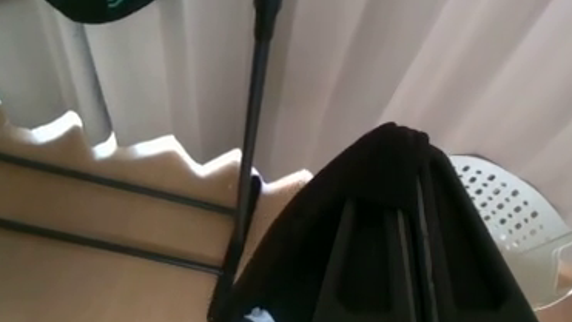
Which object lies further away from the lens, the point at (412,68) or the point at (156,87)?
Answer:
The point at (156,87)
Measure the point at (267,105) to the point at (47,287), straight line.
Answer:
~0.654 meters
camera to the point at (467,133) distance pls
Answer:
~1.075 meters
Tell me if the point at (224,107) is nearer to the camera than 2 meters. Return a boolean.
Answer:
True
What distance separates the point at (538,222) from the camera?
Answer:
~1.167 meters
